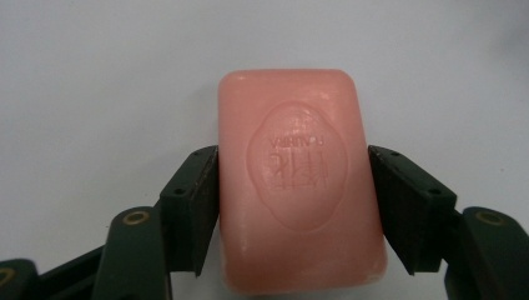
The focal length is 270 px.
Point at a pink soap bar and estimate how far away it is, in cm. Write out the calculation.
Pixel: (302, 228)
Edge pixels: (221, 185), (371, 172)
Span in pixels = √((371 - 221)² + (185 - 172)²) = 151 px
Real span ≈ 4.6 cm
Distance from the camera = focal length × real span / span in pixels = 270 × 4.6 / 151 = 8.2 cm
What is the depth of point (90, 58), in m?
0.130
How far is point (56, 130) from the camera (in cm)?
11.8
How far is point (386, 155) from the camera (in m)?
0.088
